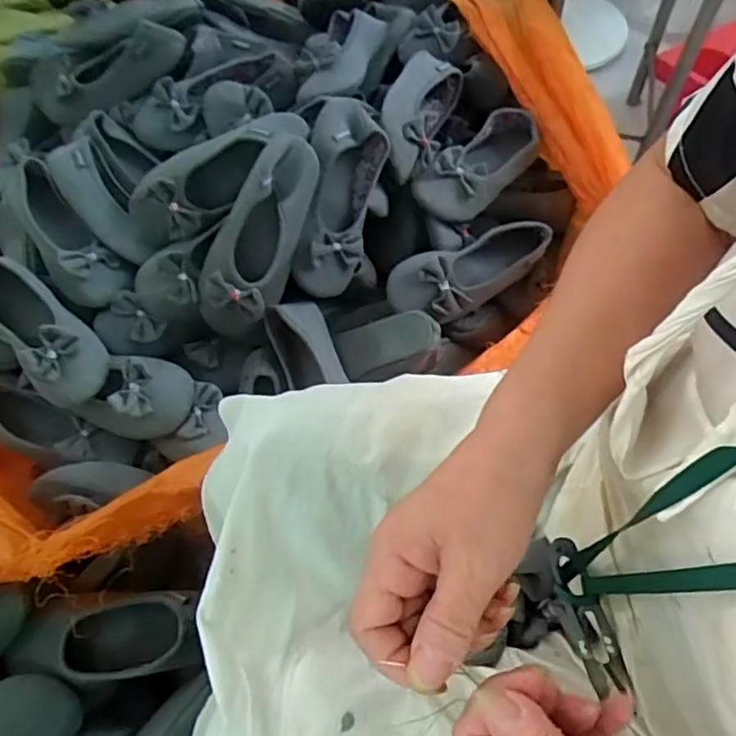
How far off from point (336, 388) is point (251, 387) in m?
0.280

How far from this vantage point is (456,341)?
835 mm

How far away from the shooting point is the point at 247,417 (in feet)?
1.576

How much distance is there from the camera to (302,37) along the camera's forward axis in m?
1.233

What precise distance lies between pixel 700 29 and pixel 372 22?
497 mm

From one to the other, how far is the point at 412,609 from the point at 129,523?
0.410 m

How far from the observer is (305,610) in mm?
428

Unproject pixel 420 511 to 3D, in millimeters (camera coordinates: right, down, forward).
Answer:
(24, 66, 286)

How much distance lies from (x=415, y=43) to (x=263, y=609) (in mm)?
911

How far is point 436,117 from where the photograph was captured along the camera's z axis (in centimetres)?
94.6

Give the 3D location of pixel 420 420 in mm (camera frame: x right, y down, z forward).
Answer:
(39, 39, 453)

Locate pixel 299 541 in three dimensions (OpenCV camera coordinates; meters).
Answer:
(-0.048, 0.123, 0.438)

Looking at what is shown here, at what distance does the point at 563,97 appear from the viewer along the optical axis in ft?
2.822

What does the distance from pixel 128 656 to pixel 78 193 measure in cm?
60.0

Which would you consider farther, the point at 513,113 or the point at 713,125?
the point at 513,113

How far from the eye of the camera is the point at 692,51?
0.954 meters

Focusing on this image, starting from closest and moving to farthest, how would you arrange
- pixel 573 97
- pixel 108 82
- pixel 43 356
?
pixel 43 356, pixel 573 97, pixel 108 82

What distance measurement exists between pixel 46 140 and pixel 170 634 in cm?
83.9

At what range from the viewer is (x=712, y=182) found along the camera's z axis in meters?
0.305

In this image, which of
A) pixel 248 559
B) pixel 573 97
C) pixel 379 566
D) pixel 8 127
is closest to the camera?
pixel 379 566

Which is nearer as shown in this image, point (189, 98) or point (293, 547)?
point (293, 547)

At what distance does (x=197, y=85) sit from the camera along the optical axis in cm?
94.2

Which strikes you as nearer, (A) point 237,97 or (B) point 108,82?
(A) point 237,97
